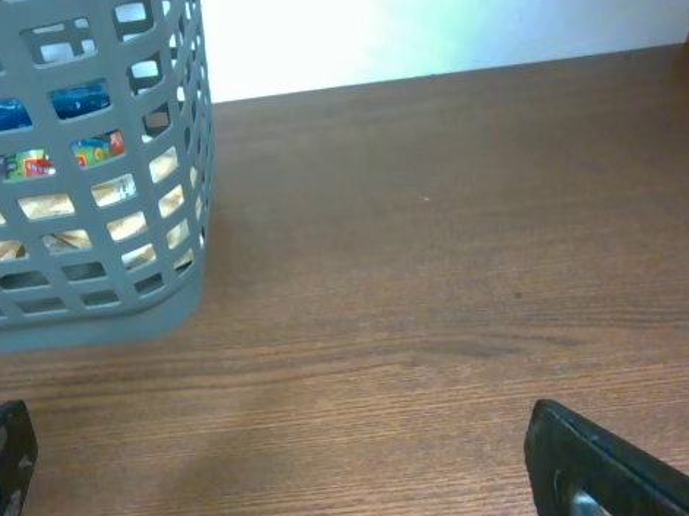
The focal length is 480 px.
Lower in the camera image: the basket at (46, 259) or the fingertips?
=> In the camera image, the fingertips appear lower than the basket at (46, 259).
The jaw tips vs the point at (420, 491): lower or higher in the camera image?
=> In the camera image, the jaw tips appear higher than the point at (420, 491).
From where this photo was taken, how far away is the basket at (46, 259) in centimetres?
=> That's 25.0 cm.
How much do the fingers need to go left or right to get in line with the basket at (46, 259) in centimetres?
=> Just about 12.7 cm to the left.
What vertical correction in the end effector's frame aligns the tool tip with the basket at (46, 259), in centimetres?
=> The gripper should go 3.7 cm down.
